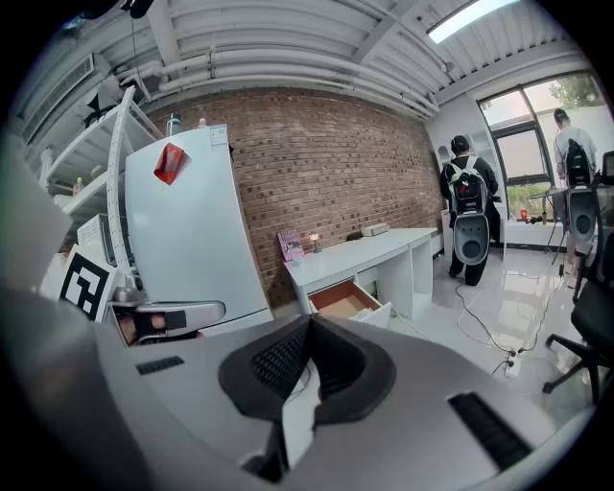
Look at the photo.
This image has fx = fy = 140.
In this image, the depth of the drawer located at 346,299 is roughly 83.6 centimeters.
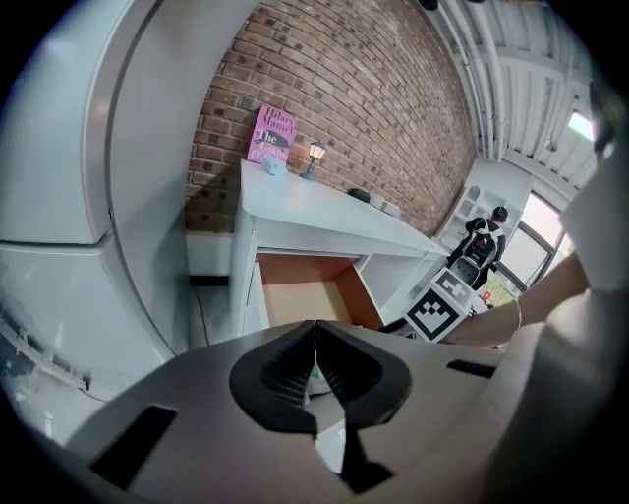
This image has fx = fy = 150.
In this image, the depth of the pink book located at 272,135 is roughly 49.4 centimeters.
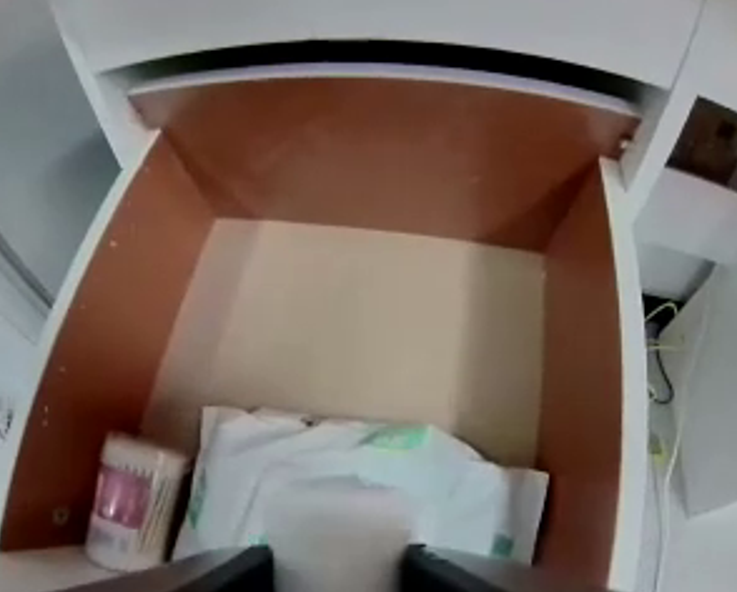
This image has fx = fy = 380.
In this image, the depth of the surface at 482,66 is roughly 18.6 centimeters.
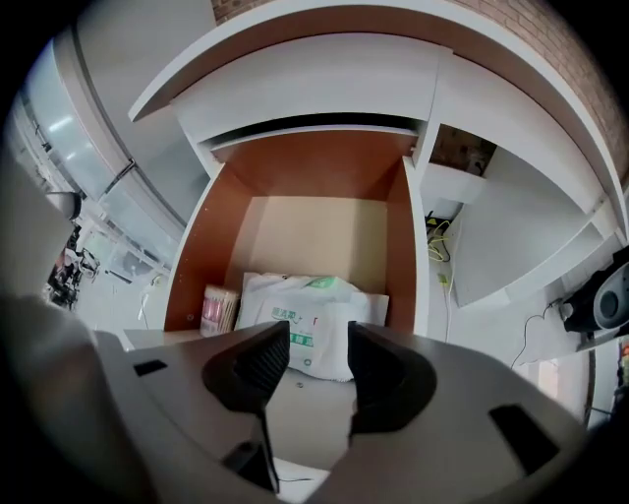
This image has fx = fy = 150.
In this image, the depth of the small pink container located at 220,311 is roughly 18.3 centimeters.
